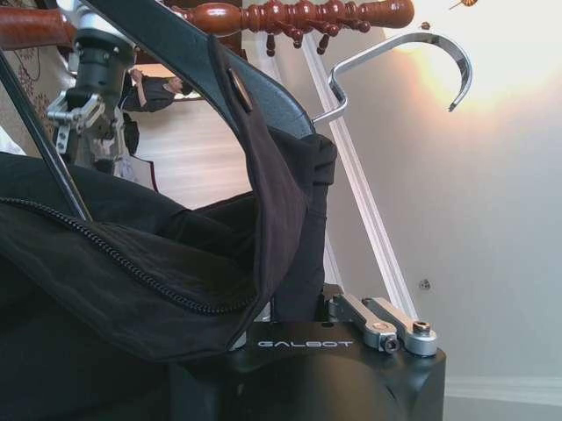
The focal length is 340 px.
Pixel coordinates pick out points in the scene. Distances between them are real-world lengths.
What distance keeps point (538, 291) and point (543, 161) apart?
0.65m

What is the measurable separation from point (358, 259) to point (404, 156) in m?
1.15

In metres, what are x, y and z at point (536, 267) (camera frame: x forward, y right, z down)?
(1.713, 1.309, 0.275)

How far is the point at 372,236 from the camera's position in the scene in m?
3.07

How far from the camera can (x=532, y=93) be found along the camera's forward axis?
1.64m

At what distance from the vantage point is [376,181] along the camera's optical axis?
3.10 metres

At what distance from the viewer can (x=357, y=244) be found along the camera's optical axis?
3.33 m

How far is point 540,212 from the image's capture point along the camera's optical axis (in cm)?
166.8

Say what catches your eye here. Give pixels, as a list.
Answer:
- metal hook (424, 38)

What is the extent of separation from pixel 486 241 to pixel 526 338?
1.794 feet

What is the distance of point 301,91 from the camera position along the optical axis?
419.5cm

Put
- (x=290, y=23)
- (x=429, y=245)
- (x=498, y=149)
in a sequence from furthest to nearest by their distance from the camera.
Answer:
(x=429, y=245)
(x=498, y=149)
(x=290, y=23)

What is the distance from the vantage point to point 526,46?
1645mm

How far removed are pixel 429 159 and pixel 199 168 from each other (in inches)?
108.88

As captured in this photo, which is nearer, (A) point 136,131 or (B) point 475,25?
(B) point 475,25

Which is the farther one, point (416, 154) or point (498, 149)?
point (416, 154)

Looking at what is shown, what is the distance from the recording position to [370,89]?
2996 mm

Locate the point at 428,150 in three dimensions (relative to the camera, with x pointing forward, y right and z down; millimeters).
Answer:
(2373, 1054, -432)
